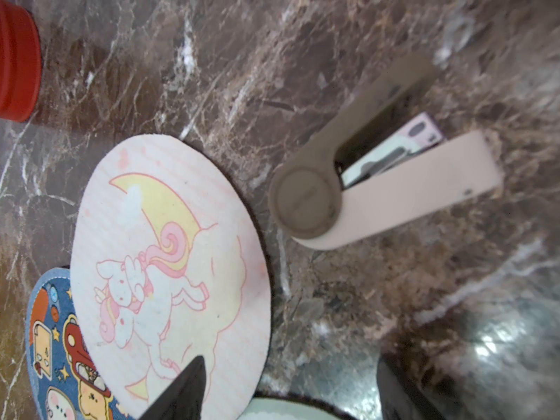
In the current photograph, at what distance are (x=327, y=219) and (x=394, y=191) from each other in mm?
22

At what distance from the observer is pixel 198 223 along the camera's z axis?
13.8cm

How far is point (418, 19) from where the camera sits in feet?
0.28

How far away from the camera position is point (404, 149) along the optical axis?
7.2 centimetres

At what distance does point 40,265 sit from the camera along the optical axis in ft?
0.76

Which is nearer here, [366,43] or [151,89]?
[366,43]

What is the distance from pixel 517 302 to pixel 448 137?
5.8 centimetres

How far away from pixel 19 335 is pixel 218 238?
301mm

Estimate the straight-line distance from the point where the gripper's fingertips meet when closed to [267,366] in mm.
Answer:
41

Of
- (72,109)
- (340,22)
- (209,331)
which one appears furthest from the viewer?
(72,109)

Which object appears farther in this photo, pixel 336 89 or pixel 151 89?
pixel 151 89

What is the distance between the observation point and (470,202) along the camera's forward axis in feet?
0.27

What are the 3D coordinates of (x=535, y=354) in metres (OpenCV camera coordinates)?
(0.086, 0.045, 0.076)

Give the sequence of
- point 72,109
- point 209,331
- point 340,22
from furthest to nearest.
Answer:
1. point 72,109
2. point 209,331
3. point 340,22

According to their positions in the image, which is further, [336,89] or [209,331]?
[209,331]

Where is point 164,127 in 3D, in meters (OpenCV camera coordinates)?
(-0.070, -0.047, 0.146)

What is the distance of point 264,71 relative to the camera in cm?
11.4

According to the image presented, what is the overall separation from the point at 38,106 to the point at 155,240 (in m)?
0.17

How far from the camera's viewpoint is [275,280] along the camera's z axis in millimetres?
118

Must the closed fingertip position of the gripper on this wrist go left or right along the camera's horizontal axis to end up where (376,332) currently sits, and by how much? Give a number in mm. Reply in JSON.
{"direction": "right", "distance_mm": 37}

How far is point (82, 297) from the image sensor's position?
0.638 feet

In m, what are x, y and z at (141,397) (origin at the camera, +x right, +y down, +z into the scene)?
(-0.096, 0.121, 0.166)

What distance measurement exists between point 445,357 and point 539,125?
0.08 meters

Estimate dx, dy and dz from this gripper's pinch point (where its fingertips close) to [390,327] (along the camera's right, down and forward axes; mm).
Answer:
(41, -5, 0)

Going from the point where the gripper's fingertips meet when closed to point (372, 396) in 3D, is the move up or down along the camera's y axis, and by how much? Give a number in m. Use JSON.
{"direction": "down", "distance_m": 0.025}

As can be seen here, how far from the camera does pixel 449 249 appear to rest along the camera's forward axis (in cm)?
8.5

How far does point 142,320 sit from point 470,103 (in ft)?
0.69
